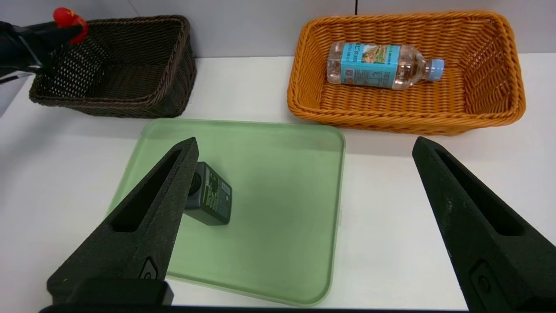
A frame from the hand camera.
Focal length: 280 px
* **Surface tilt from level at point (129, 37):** 86 deg
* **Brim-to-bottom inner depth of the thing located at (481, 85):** 74 mm
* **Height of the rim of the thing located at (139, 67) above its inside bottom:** 100 mm
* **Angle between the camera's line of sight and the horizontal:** 61 deg
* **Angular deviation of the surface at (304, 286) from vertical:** 89 deg
